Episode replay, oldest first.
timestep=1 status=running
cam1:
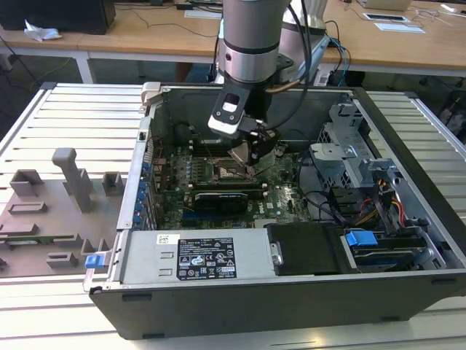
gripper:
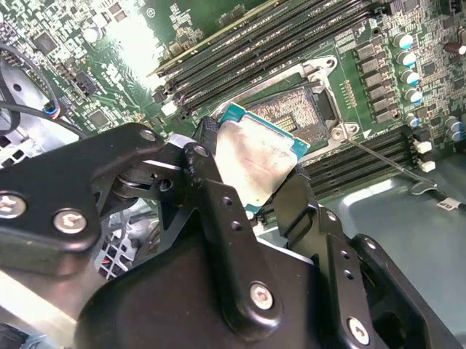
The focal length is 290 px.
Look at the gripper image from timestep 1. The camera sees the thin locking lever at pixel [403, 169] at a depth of 23.7 cm.
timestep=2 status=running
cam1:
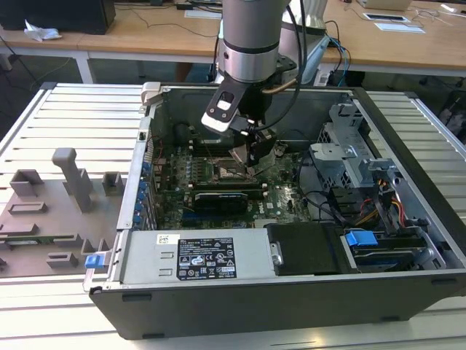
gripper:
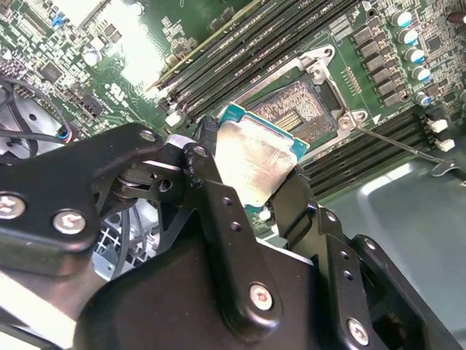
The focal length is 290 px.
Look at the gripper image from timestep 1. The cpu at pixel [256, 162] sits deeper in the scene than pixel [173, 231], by 4.6 cm.
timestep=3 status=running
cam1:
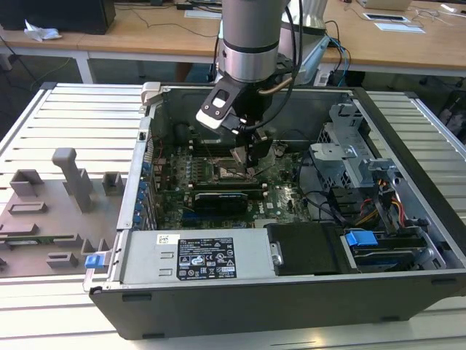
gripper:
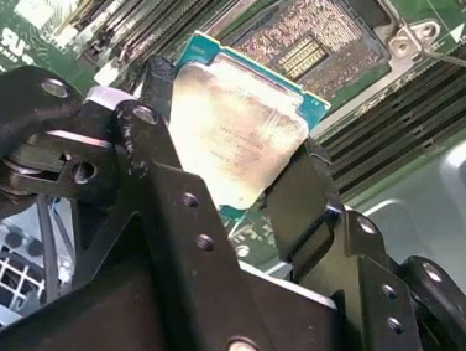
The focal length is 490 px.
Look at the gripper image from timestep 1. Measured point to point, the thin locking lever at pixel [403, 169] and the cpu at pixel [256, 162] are 16.0 cm apart.
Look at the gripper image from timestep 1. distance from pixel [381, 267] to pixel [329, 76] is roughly 14.0 cm
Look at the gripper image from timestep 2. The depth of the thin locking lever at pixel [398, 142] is 22.4 cm.
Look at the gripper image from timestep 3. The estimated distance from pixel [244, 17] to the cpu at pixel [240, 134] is 8.1 cm.
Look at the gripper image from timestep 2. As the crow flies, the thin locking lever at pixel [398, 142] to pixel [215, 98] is 14.7 cm.
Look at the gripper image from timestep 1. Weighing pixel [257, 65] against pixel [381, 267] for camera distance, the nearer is pixel [381, 267].
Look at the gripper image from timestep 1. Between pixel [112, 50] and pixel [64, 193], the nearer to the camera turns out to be pixel [64, 193].
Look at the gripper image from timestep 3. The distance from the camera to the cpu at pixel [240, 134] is 14.3 cm.
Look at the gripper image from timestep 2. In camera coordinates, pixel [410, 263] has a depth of 18.7 cm.
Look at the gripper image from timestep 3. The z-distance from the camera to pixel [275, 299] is 8.7 cm.
